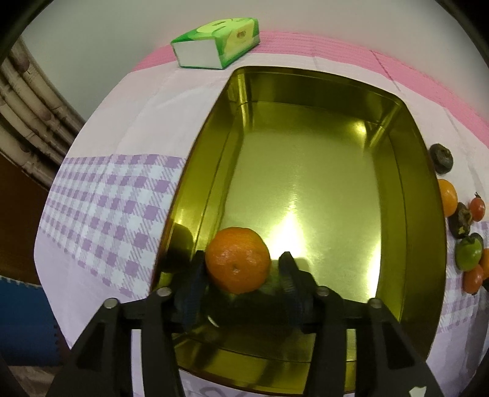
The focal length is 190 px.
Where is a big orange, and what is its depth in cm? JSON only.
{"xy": [237, 255], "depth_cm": 10.0}
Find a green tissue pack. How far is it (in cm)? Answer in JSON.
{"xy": [216, 49], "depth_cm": 19.7}
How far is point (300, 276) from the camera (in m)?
0.090
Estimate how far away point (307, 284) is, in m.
0.082
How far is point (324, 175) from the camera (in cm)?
14.7
